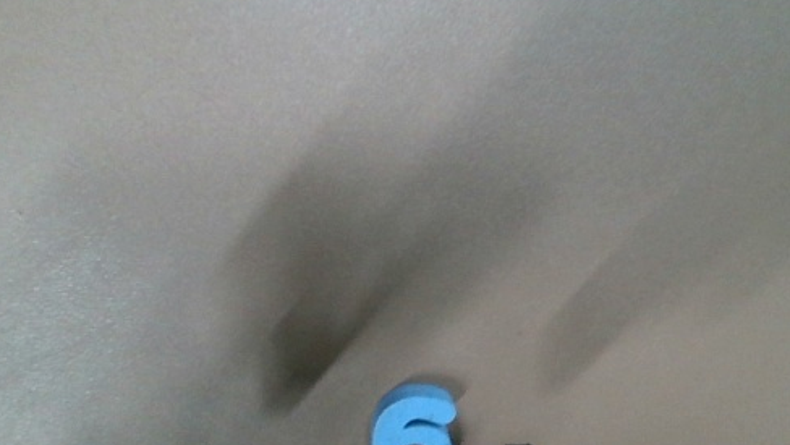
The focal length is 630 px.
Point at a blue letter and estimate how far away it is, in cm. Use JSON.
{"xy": [413, 440], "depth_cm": 17.7}
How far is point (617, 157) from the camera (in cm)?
17.0
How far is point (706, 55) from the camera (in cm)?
16.5
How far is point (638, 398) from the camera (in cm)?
18.9
